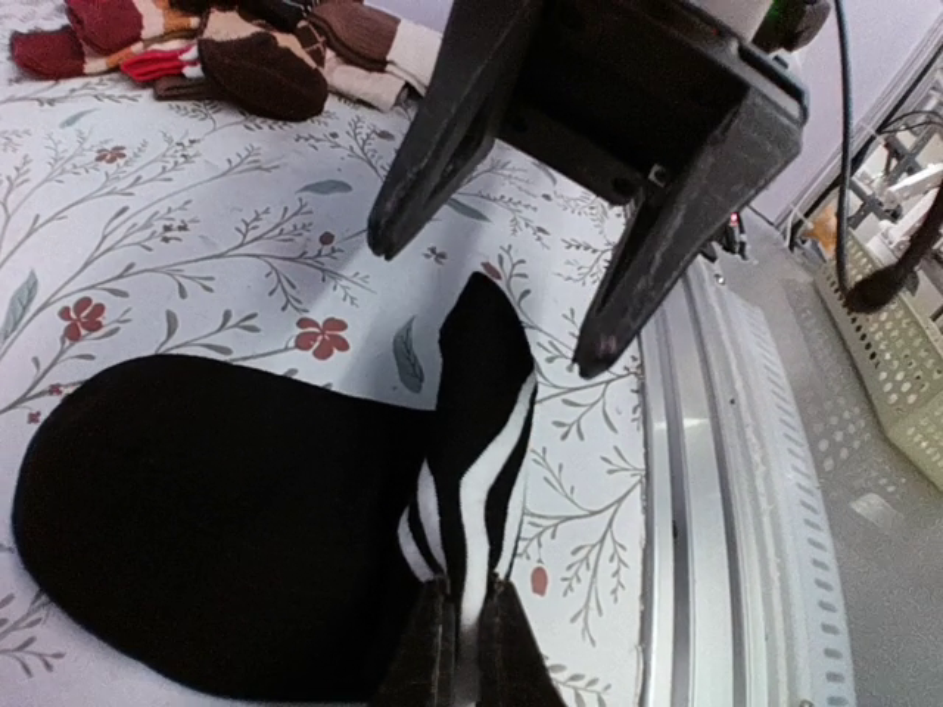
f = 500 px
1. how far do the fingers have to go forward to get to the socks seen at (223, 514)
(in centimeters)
0.9 centimeters
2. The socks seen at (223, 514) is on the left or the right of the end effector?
Left
